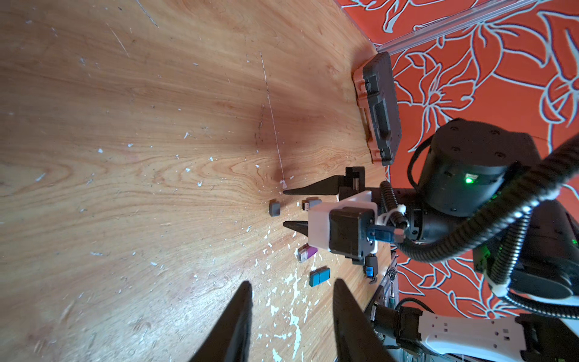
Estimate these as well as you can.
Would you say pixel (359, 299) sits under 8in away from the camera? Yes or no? No.
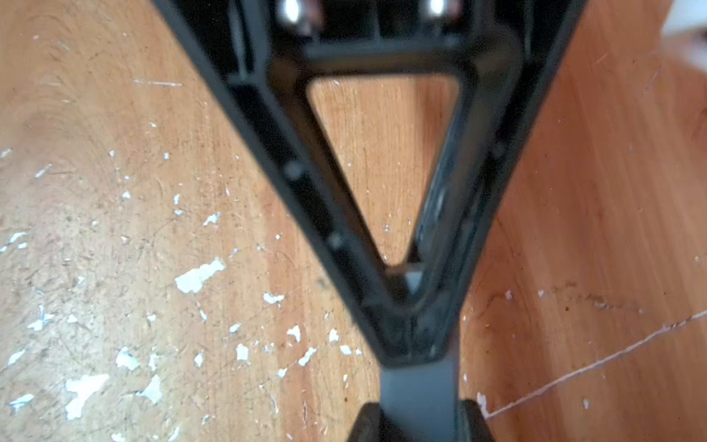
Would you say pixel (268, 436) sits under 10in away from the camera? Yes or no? Yes.
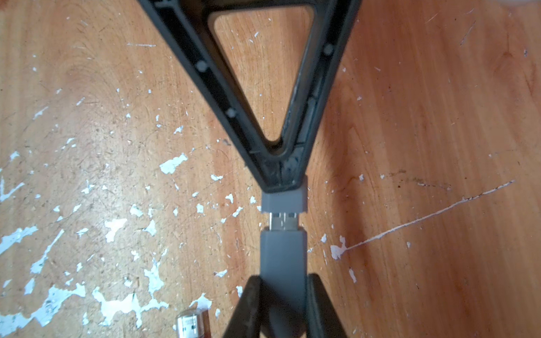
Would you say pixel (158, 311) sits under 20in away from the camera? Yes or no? Yes.
